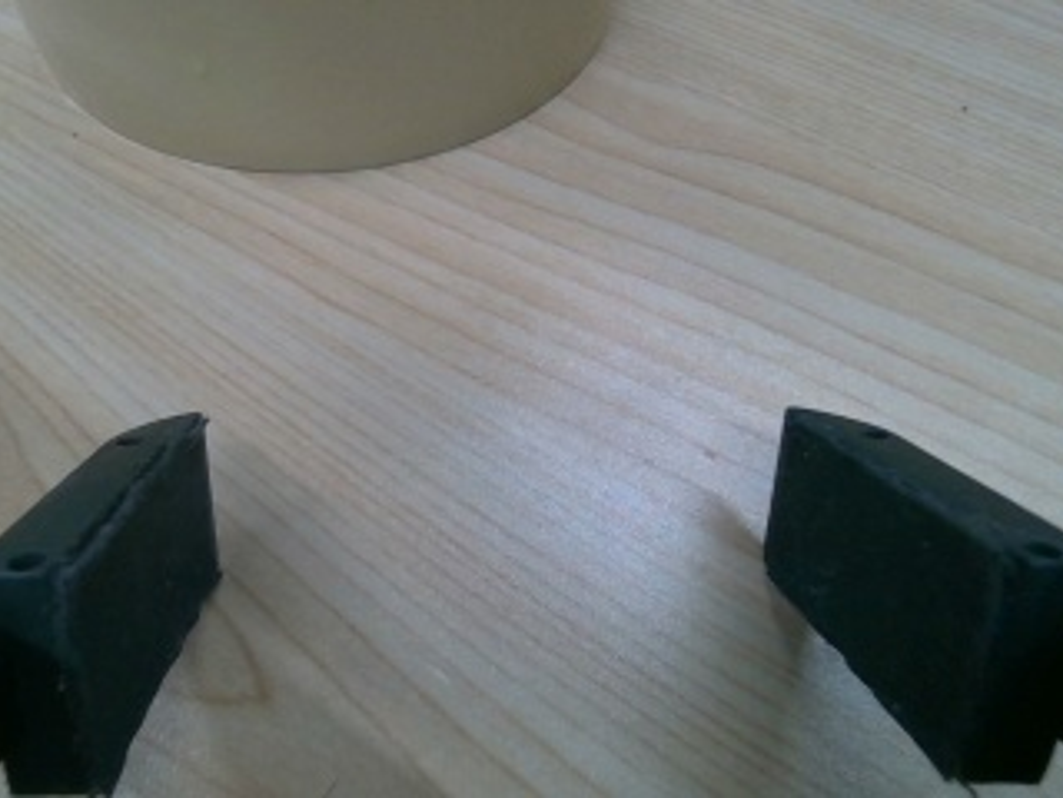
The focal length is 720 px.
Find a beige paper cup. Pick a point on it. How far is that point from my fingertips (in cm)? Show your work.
Where the fingertips would meet: pixel (486, 454), depth ≈ 11.2 cm
Beige paper cup: pixel (254, 84), depth ≈ 11.9 cm
Ahead = object depth − fingertip depth = 11.9 − 11.2 = 0.7 cm
Right of the fingertips ≈ -3.8 cm
Down from the fingertips ≈ -6.1 cm
Distance = √(ahead² + right² + down²) = √(0.7² + (-3.8)² + (-6.1)²) = 7.2 cm
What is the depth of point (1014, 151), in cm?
14.0
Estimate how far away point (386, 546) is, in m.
0.10
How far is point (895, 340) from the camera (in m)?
0.12
